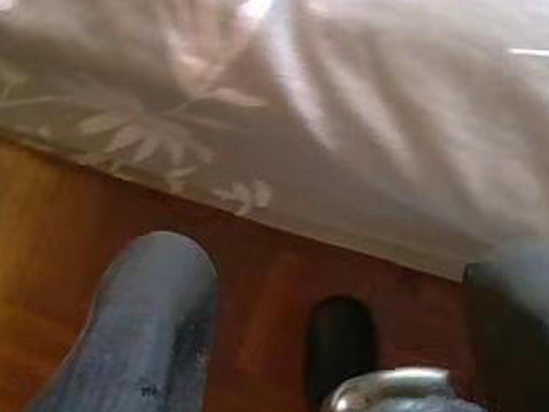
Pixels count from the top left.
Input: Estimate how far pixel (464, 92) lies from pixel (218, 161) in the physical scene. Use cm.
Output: roughly 14.0 cm
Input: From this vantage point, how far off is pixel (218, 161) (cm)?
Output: roughly 36.3 cm
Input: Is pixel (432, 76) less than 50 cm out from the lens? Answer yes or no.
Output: yes
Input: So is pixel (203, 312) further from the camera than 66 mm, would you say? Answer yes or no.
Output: yes
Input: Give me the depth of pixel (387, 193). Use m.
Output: roughly 0.310 m
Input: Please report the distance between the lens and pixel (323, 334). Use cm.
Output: roughly 69.1 cm
